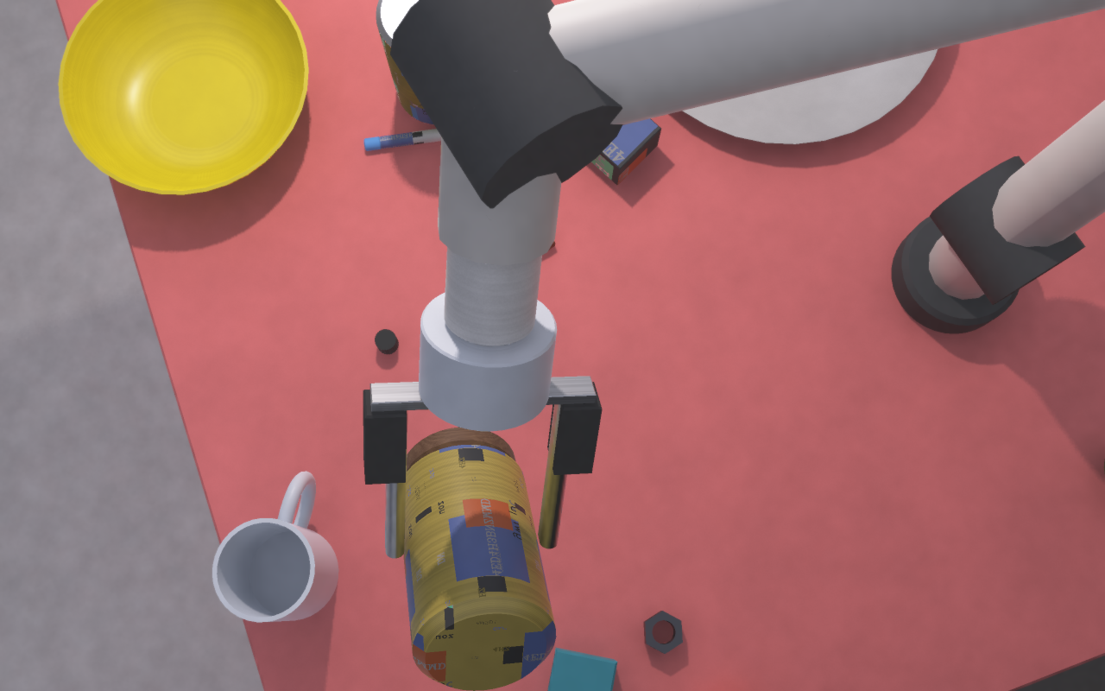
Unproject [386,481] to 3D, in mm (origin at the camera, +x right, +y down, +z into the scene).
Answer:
(-83, 68, 589)

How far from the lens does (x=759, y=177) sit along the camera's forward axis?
0.91 metres

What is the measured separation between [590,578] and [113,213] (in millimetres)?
1276

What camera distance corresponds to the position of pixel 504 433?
869 millimetres

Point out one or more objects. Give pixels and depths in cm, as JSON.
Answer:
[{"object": "cap", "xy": [386, 341], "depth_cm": 86.8}, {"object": "mug", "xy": [277, 562], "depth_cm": 84.4}]

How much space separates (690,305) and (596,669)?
277 millimetres

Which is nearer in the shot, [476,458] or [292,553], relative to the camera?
[476,458]

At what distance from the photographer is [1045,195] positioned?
70.9 centimetres

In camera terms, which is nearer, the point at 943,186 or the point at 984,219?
the point at 984,219

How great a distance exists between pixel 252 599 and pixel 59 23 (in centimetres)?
141.4

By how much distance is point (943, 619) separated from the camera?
842 millimetres

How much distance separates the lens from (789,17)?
0.45 meters

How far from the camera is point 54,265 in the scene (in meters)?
1.82

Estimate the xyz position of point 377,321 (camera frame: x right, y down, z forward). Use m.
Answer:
(-0.131, -0.018, 0.887)

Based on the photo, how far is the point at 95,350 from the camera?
179.2 centimetres

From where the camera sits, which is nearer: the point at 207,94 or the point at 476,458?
the point at 476,458

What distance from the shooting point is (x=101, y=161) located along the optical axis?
2.845 feet

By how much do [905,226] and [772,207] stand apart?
4.04 inches
